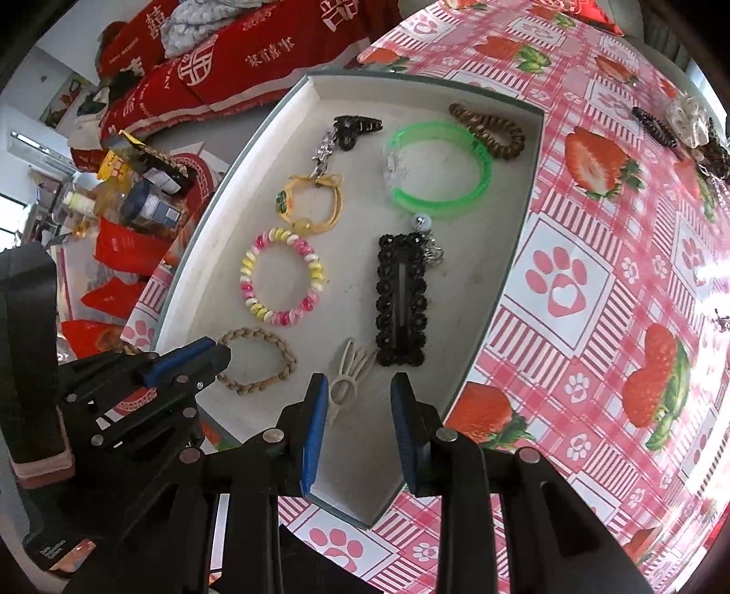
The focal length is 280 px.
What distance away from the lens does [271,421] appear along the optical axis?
0.180 meters

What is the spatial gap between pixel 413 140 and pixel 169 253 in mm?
226

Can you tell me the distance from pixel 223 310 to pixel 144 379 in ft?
0.303

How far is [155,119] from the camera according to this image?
3.261ft

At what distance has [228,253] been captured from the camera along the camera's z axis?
216 mm

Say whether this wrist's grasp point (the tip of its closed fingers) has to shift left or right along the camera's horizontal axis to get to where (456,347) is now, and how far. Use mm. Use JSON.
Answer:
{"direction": "right", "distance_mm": 56}

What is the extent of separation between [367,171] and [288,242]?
0.257 ft

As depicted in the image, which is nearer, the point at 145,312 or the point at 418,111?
the point at 418,111

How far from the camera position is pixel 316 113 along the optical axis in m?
0.218

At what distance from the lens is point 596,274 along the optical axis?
0.136 metres

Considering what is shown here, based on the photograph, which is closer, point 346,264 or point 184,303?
point 346,264

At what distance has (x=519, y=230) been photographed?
0.126 metres

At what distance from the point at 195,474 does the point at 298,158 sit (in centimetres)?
23.3

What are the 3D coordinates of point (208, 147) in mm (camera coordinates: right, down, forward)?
(-733, -807, 1069)

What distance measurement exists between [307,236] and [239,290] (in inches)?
2.70

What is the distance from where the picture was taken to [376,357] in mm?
166

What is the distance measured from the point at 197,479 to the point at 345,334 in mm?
127

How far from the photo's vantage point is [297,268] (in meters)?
0.190

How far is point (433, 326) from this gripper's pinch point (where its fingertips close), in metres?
0.060

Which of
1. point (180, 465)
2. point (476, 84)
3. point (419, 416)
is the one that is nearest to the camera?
point (180, 465)

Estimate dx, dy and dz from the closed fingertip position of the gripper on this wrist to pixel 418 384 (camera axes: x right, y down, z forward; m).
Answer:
(0.034, 0.005, 0.028)

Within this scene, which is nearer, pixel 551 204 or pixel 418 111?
pixel 551 204

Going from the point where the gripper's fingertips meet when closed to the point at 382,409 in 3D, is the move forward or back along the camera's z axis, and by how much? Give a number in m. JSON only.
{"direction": "forward", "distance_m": 0.032}

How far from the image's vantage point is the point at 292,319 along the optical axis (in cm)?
17.9

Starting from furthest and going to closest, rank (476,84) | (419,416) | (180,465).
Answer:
1. (476,84)
2. (419,416)
3. (180,465)

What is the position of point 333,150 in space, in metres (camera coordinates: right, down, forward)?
(-0.019, -0.130, 0.200)

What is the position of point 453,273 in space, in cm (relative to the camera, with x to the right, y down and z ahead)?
(5.7, -2.3, 16.1)
